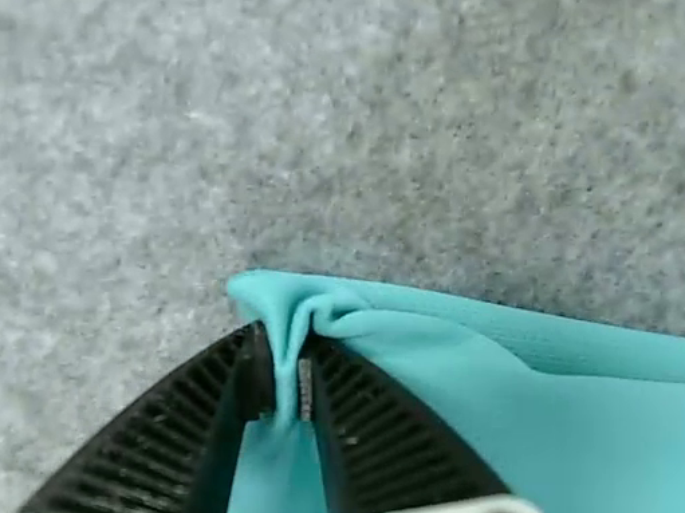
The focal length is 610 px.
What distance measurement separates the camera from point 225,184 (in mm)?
114

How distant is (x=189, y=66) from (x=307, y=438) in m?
0.072

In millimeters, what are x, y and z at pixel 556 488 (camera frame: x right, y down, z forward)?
(44, 47, 130)

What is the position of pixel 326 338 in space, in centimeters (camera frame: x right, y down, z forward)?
(-0.3, 1.6, 11.7)

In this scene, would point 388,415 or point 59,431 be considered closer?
point 388,415

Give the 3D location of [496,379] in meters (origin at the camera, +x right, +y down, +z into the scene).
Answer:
(0.030, 0.024, 0.124)

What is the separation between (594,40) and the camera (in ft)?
0.374

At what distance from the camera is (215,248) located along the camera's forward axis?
117 millimetres

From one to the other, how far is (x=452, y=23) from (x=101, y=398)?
0.099 metres

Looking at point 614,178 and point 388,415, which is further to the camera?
point 614,178

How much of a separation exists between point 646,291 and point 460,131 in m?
0.052

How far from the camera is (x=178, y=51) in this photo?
0.350 feet

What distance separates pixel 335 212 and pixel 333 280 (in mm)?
13

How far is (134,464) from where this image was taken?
8.6 centimetres

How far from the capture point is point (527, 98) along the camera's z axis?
116 mm

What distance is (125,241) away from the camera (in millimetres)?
114

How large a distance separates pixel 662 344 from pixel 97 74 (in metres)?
0.120

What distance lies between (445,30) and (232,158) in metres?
0.045

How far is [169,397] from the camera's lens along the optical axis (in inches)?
3.93

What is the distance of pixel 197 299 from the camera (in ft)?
0.390

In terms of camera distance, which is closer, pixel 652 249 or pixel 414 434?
pixel 414 434
